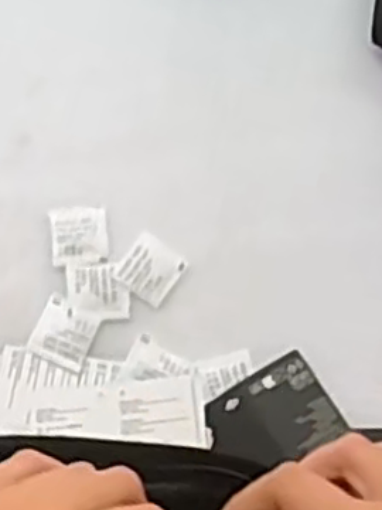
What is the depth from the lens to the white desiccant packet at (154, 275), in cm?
59.6
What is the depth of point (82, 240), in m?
0.605
